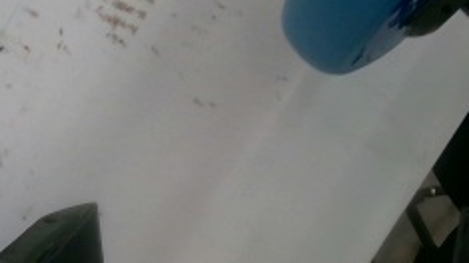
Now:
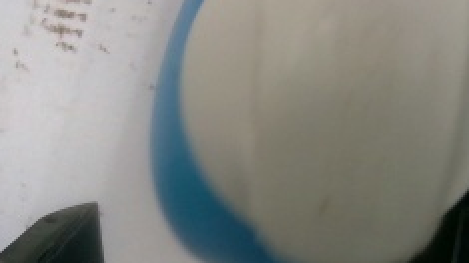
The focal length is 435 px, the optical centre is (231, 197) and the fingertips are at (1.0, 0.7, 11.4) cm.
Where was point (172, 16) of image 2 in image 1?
[232, 39]
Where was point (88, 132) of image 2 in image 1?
[117, 131]
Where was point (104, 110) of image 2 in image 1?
[140, 113]
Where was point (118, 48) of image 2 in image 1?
[171, 54]
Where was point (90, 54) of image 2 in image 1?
[140, 53]
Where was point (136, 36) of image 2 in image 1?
[192, 47]
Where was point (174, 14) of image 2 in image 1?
[235, 38]
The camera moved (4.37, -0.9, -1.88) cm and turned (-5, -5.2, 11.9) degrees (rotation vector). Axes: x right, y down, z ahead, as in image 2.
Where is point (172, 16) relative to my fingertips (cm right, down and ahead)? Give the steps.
Match in image 1: (232, 39)
Lens distortion: small
With the camera's turn undone = (232, 39) rotated by (5, 5.2, -11.9) degrees = (234, -6)
Shift in x = 234 − 172 = 62 px
Pixels from centre = 234 − 231 = 3 px
Depth = (focal length × move right − pixels from centre × move ahead) / shift = (435 × 4.37 − 3 × (-1.88)) / 62 = (1900.95 − (-5.64)) / 62 = 1906.59 / 62 = 30.8 cm
Right of the camera = (x − centre x) × depth / focal length = (172 − 231) × 30.8 / 435 = -4.2 cm
Down from the camera = (y − centre y) × depth / focal length = (16 − 197) × 30.8 / 435 = -12.8 cm
Offset = (right, down, depth) − fingertips = (-4.2, -12.8, 30.8) − (1.0, 0.7, 11.4) = (-5.2, -13.5, 19.4) cm
Would the fingertips close on that exact spot? no
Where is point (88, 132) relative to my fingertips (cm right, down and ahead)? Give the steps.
Match in image 1: (117, 131)
Lens distortion: small
With the camera's turn undone = (117, 131) rotated by (5, 5.2, -11.9) degrees = (142, 115)
Shift in x = 142 − 88 = 54 px
Pixels from centre = 142 − 231 = -89 px
Depth = (focal length × move right − pixels from centre × move ahead) / shift = (435 × 4.37 − (-89) × (-1.88)) / 54 = (1900.95 − 167.32) / 54 = 1733.63 / 54 = 32.1 cm
Right of the camera = (x − centre x) × depth / focal length = (88 − 231) × 32.1 / 435 = -10.6 cm
Down from the camera = (y − centre y) × depth / focal length = (132 − 197) × 32.1 / 435 = -4.8 cm
Offset = (right, down, depth) − fingertips = (-10.6, -4.8, 32.1) − (1.0, 0.7, 11.4) = (-11.6, -5.5, 20.7) cm
Would the fingertips close on that exact spot? no
